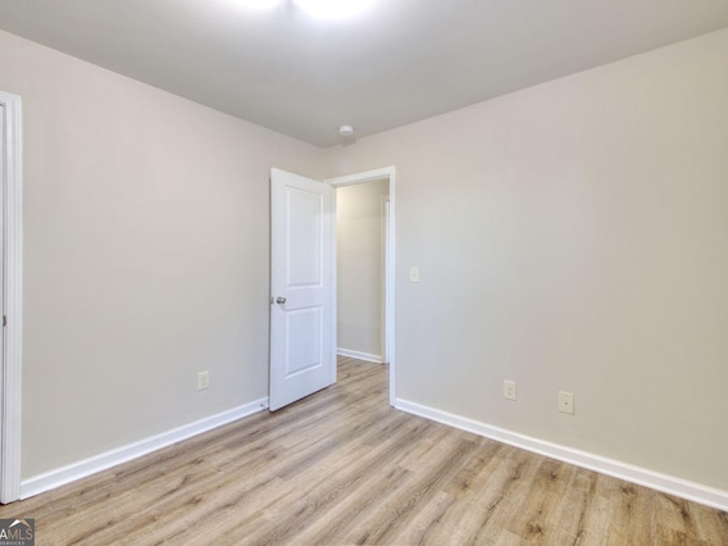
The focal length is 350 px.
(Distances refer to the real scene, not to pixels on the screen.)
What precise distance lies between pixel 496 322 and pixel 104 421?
253 centimetres

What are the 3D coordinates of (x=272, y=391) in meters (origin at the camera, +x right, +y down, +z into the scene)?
(-0.75, 0.97, 2.89)

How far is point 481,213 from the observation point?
8.31 feet

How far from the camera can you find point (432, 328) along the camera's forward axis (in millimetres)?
2776

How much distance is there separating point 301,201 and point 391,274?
1.03 metres

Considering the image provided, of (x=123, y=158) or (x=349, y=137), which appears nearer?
(x=123, y=158)

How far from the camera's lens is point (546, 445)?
2.25 metres

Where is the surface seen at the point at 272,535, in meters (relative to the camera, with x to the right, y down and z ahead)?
(-0.41, 1.16, 1.57)

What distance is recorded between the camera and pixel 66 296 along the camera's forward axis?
195 centimetres

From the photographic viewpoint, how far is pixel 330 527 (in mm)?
1621

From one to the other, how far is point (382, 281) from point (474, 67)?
2.71 metres

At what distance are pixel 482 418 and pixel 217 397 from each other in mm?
1953

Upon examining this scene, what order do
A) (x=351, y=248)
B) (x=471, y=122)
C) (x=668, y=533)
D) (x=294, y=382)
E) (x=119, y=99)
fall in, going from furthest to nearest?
(x=351, y=248) → (x=294, y=382) → (x=471, y=122) → (x=119, y=99) → (x=668, y=533)

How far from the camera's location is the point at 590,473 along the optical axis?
2.05m

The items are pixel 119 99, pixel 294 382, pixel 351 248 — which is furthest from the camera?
pixel 351 248

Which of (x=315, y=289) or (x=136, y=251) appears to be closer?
(x=136, y=251)

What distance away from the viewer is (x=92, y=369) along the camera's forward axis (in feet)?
6.71

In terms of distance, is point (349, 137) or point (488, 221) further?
point (349, 137)

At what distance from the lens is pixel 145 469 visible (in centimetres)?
207

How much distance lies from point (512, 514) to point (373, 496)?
675mm

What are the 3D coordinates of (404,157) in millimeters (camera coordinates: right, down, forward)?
(332, -957, 2927)

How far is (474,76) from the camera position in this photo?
2167 mm

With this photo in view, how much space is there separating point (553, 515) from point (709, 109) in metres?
2.15
